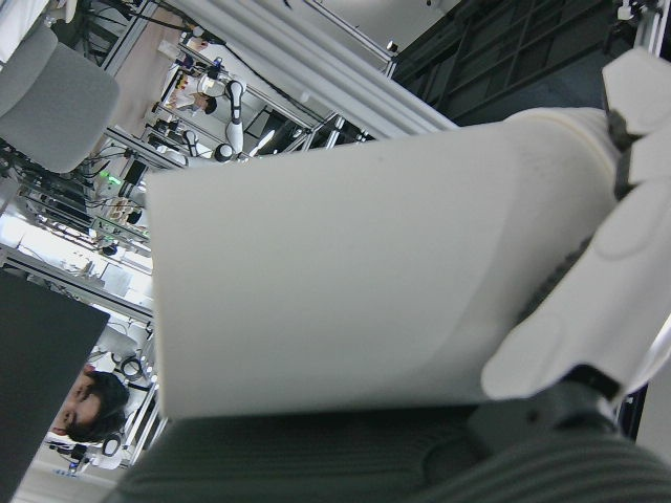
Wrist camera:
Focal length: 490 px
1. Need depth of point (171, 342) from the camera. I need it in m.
0.09
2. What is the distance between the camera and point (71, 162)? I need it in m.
1.56
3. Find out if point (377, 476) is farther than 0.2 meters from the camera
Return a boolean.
false
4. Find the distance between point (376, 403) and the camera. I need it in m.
0.10
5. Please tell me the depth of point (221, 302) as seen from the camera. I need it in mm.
92
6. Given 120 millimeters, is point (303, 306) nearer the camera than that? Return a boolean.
true
